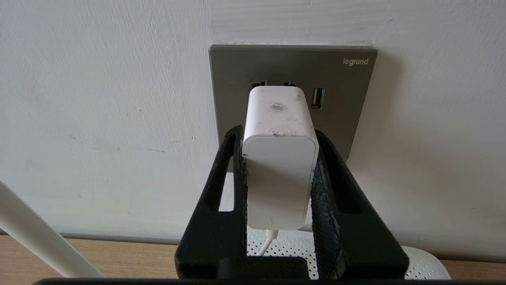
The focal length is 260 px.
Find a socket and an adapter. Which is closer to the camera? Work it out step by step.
Socket: pixel (348, 103), depth ≈ 14.1 cm
Adapter: pixel (278, 158), depth ≈ 10.3 cm
Compare the depths: 10.3 < 14.1
Answer: adapter
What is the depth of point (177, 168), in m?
0.191
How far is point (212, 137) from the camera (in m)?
0.171
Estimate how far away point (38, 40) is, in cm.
14.0
